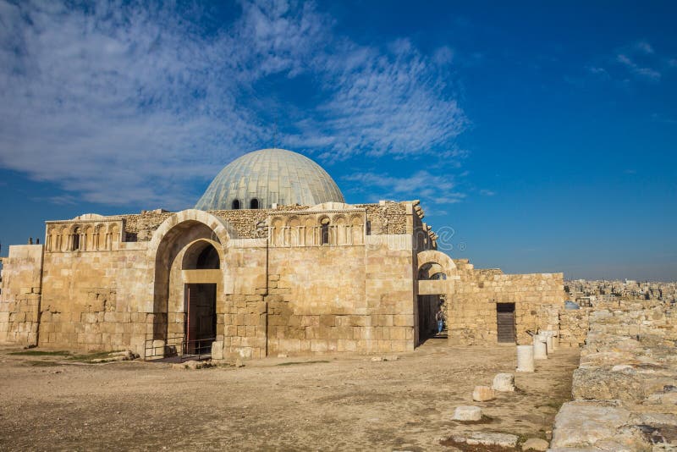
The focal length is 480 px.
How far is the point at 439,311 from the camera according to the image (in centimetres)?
3159

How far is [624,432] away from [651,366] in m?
3.14

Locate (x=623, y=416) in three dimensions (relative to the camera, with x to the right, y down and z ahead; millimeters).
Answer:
(2527, 1694, 4281)

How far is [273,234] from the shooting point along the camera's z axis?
16.8 meters

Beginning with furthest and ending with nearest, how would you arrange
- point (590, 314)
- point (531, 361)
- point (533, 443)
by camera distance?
point (590, 314) > point (531, 361) > point (533, 443)

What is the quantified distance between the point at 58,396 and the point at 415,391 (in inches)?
284

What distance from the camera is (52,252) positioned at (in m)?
19.2

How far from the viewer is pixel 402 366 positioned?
12305mm

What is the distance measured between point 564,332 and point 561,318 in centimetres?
42

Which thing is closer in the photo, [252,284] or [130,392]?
[130,392]

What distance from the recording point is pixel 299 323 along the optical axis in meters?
16.2

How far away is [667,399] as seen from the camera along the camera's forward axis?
4.83 metres

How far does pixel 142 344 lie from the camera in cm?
1727

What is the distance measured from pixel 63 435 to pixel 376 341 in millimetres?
10313

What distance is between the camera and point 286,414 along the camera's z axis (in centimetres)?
739

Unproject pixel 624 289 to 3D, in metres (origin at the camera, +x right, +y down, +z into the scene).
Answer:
(25.70, 5.66, 43.28)

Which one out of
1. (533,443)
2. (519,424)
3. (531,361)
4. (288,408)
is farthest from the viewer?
(531,361)

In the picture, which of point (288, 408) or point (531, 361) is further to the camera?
point (531, 361)

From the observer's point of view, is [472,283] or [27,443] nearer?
[27,443]

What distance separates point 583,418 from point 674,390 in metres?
1.47

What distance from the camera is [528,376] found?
9.35 metres

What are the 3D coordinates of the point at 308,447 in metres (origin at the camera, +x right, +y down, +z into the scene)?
(-0.35, 2.61, 5.68)

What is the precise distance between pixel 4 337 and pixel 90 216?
5865 mm
